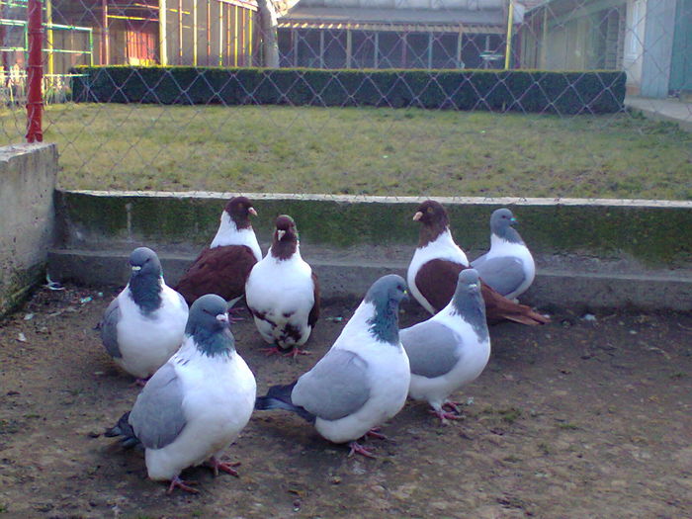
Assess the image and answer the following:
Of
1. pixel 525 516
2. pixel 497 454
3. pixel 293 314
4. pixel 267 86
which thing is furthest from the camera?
pixel 267 86

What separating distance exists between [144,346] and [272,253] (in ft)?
2.78

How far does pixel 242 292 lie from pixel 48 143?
1571 mm

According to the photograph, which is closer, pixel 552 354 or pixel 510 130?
pixel 552 354

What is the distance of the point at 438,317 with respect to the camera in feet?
11.0

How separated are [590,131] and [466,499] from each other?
622cm

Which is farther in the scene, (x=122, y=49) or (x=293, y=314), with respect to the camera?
(x=122, y=49)

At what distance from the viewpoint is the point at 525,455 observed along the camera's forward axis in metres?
2.88

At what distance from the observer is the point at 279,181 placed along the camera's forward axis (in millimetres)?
6301

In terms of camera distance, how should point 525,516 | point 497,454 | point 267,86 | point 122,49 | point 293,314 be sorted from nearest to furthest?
point 525,516, point 497,454, point 293,314, point 267,86, point 122,49

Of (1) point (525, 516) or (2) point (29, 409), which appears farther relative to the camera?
(2) point (29, 409)

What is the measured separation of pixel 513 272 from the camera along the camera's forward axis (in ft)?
13.7

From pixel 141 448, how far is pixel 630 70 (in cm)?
691

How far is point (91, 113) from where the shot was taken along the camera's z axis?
7.74 m

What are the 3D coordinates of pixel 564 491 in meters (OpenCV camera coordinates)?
(0.74, 0.79, 2.61)

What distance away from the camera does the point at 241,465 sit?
2.77 m

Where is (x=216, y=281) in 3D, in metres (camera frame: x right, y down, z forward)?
(-0.69, 0.12, 4.11)

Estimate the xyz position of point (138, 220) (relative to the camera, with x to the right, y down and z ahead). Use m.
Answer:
(-1.27, -0.24, 4.72)

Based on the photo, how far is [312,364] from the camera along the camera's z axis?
12.5 feet

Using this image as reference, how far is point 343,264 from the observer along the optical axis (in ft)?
15.0

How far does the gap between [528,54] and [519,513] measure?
23.1 feet

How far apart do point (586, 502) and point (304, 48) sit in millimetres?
4692

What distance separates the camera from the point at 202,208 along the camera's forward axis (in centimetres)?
472
